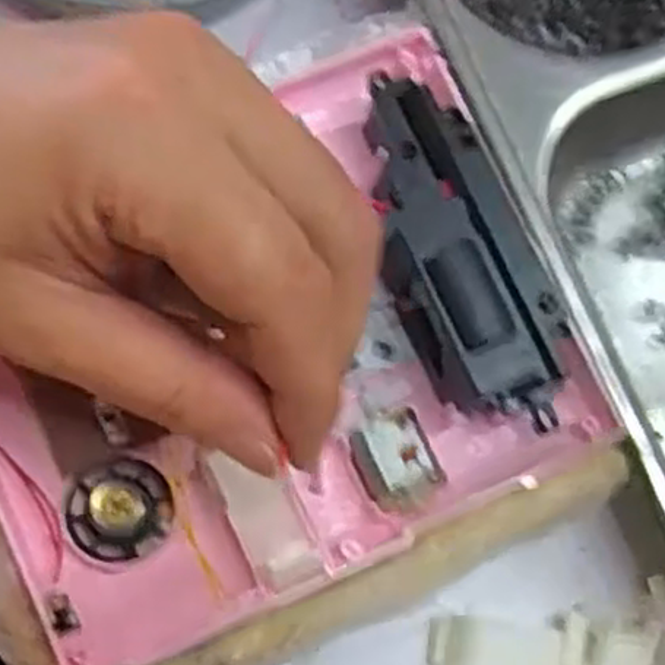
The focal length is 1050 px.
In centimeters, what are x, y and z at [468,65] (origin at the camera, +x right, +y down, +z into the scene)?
(4.0, -7.8, 31.7)

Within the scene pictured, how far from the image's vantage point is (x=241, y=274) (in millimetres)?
187

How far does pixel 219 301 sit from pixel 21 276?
38mm

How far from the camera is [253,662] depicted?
26.3 centimetres

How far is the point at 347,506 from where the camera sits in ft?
0.951

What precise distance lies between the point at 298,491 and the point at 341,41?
0.429 feet

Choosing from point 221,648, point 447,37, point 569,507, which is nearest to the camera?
point 221,648

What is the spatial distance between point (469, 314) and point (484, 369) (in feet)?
0.046

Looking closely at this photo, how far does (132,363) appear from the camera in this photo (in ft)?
0.679

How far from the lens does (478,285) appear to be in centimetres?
26.6

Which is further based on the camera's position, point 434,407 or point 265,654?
point 434,407

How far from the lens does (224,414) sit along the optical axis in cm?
21.1

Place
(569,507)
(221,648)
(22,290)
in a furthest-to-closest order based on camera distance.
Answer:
(569,507), (221,648), (22,290)

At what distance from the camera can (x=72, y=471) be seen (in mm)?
277

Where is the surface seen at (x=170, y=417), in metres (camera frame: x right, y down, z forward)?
(-0.033, 0.017, 0.211)

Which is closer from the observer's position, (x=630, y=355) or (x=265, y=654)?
(x=265, y=654)

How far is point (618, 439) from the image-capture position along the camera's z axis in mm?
286

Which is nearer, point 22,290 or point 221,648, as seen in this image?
point 22,290

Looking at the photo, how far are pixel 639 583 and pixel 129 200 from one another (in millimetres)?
205

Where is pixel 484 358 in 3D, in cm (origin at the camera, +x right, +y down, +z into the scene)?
(3.8, 0.7, 26.3)

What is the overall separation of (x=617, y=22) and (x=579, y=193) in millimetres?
53

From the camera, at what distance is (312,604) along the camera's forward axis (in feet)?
0.869
